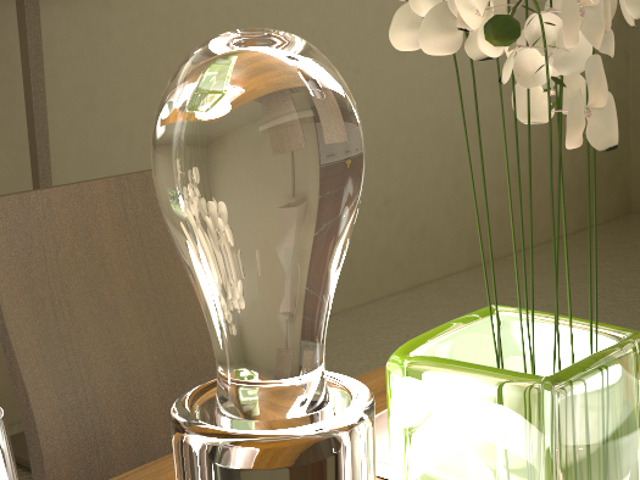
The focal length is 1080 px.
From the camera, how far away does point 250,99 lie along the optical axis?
0.78 ft

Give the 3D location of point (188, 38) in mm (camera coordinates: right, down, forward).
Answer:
(-476, -729, 3876)

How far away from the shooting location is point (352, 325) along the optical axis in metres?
4.44

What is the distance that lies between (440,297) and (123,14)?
6.41ft

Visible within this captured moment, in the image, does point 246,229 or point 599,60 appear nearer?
point 246,229

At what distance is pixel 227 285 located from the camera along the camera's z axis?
0.25 meters

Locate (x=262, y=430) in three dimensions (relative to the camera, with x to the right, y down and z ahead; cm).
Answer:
(-1, 4, 25)

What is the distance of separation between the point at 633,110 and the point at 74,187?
17.7ft

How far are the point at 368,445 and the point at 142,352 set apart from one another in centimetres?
132

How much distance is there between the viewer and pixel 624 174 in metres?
6.41

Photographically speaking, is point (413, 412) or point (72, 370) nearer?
point (413, 412)

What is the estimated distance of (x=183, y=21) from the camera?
385 cm

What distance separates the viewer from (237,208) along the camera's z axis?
9.4 inches

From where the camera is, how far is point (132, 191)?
1.60 m

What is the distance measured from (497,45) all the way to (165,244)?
1.27 m

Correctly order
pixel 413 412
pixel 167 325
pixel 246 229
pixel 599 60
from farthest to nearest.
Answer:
pixel 167 325 > pixel 413 412 > pixel 599 60 > pixel 246 229

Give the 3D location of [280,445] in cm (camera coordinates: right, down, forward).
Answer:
(-1, 5, 25)

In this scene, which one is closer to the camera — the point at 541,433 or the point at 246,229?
the point at 246,229

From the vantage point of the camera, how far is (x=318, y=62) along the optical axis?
25cm

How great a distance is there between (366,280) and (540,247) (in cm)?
137

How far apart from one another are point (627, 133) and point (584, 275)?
5.47ft

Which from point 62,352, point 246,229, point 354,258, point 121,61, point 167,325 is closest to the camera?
point 246,229

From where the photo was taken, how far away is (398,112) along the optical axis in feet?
15.7
